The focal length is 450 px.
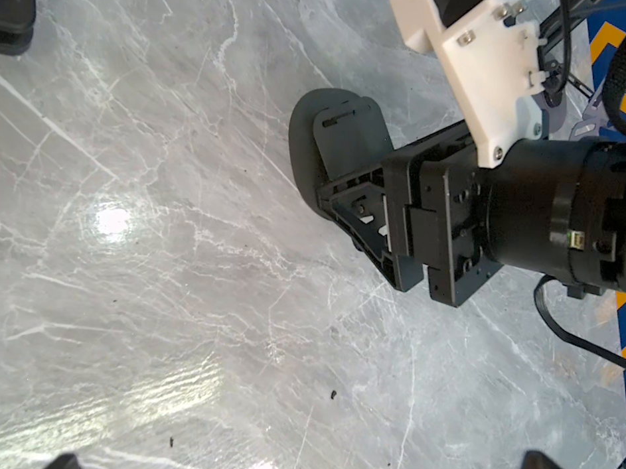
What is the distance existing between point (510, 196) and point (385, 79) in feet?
0.518

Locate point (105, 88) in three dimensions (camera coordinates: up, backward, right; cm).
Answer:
(6.3, -20.3, -9.6)

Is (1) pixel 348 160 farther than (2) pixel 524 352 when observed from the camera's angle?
No

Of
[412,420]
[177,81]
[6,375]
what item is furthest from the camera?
[412,420]

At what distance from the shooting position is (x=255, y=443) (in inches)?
9.65

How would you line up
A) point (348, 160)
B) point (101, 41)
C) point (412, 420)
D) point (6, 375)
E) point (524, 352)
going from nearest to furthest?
point (6, 375), point (101, 41), point (348, 160), point (412, 420), point (524, 352)

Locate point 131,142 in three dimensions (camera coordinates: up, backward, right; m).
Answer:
(0.041, -0.209, -0.086)

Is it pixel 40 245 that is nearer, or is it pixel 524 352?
pixel 40 245

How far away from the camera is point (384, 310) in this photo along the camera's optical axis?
312 millimetres

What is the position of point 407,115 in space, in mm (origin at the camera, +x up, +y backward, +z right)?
(85, -337, 71)

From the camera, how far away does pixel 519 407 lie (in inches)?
16.58

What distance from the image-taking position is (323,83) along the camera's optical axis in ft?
0.936

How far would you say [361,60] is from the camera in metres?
0.307

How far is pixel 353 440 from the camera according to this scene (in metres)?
0.290

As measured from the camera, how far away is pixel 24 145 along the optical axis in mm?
182

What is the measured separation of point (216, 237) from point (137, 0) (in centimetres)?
11.5

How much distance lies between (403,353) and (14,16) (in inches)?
11.22

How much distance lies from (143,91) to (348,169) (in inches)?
4.87

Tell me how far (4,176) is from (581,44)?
61.4 cm

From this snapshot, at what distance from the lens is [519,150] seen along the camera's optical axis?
0.663 feet

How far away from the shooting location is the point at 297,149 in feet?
0.879

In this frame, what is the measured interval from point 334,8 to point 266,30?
0.061m

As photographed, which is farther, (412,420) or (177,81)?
(412,420)
